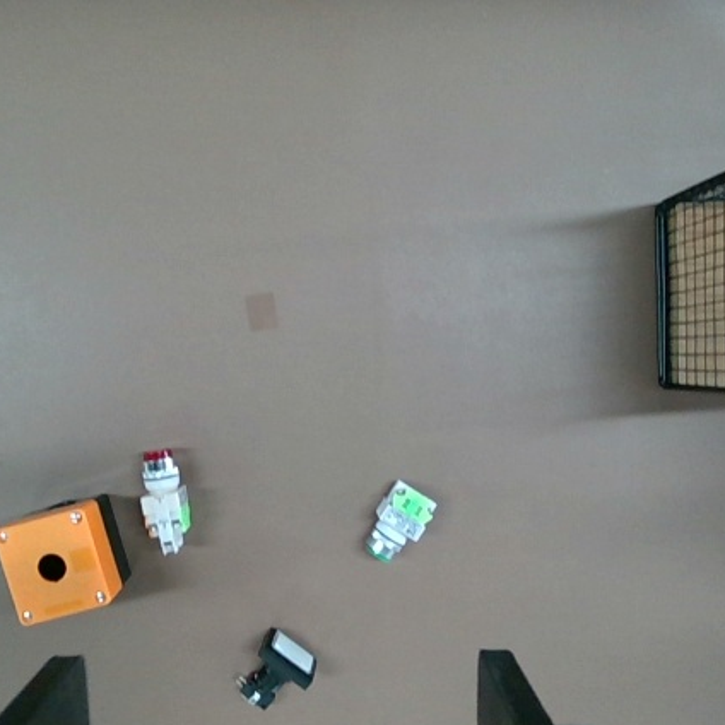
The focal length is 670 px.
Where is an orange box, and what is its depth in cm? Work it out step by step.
Pixel: (62, 554)
Edge pixels: (6, 576), (122, 543)
Size in pixels = √((122 − 6)² + (576 − 543)²) = 121 px
Actual size ≈ 9.0 cm
Depth = focal length × actual size ÷ size in pixels = 670 × 9.0 ÷ 121 = 49.8 cm
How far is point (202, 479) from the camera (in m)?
0.562
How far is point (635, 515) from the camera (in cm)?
57.9
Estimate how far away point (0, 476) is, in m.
0.556
